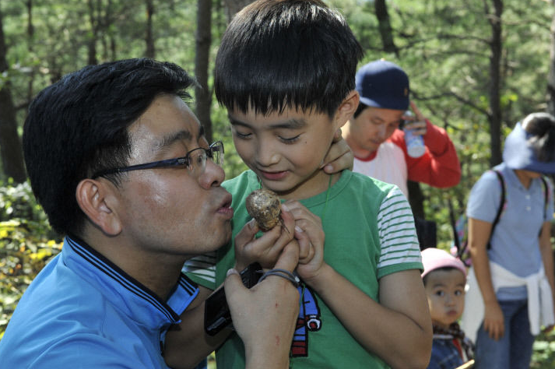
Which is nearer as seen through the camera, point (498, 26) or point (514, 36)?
point (498, 26)

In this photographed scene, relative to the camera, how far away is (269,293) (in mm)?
1616

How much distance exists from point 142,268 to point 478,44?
45.1ft

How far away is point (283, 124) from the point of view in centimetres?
174

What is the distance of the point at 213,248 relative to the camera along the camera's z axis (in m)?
1.77

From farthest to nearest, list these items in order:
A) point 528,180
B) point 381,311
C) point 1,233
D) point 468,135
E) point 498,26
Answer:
point 468,135 → point 498,26 → point 528,180 → point 1,233 → point 381,311

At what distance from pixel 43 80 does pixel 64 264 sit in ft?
66.2

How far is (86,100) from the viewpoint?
5.51 ft

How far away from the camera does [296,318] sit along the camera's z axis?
5.42 feet

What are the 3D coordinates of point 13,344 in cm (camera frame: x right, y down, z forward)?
(-70, 42, 144)

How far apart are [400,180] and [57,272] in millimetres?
2304

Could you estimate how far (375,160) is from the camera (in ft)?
10.9

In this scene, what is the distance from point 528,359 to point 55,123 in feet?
13.8

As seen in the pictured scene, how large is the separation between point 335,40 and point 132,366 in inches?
46.2

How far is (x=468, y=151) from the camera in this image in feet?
40.2

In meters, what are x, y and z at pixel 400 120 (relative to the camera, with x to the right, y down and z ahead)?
(0.78, -0.41, 3.49)

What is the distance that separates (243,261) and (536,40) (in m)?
16.1

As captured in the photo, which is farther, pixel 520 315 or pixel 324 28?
pixel 520 315

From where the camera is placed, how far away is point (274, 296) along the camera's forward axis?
1.61 meters

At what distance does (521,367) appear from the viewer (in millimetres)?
4481

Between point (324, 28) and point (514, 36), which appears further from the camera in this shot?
point (514, 36)

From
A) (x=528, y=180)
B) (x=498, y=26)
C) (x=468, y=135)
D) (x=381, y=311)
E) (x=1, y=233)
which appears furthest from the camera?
(x=468, y=135)

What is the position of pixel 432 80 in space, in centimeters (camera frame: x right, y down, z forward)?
(336, -226, 1198)
